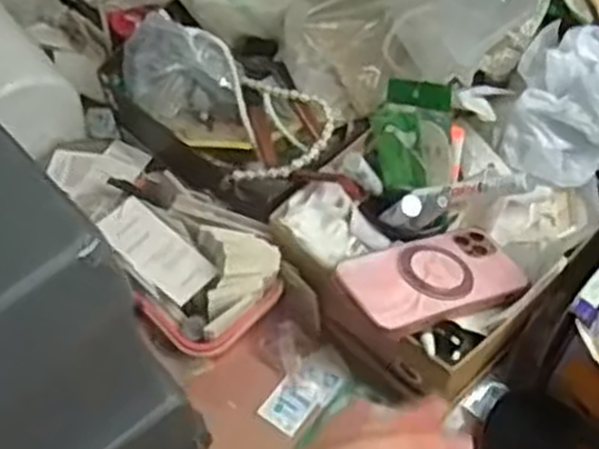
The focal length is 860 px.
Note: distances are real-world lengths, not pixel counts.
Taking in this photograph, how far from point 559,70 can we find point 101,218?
15.14 inches

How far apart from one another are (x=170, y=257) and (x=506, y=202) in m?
0.267

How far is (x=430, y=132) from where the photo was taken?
2.106 ft

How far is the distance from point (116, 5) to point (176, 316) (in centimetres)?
38.8

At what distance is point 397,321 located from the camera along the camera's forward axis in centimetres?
58.3

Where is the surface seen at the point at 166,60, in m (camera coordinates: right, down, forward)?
(-0.111, -0.139, 0.734)

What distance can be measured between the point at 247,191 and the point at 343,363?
6.31 inches

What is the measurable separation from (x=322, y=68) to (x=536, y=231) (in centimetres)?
21.9

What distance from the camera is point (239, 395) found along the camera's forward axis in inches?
28.11

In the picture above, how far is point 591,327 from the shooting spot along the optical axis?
0.571m

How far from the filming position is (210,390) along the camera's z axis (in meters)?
0.703

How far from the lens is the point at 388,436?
1.170 feet

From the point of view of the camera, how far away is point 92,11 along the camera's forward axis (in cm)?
90.5

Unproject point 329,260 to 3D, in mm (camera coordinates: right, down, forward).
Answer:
(23, 27, 632)

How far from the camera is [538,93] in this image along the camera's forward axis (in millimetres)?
661

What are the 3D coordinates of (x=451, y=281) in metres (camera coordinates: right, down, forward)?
(0.112, 0.042, 0.620)

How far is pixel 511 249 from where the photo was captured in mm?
683
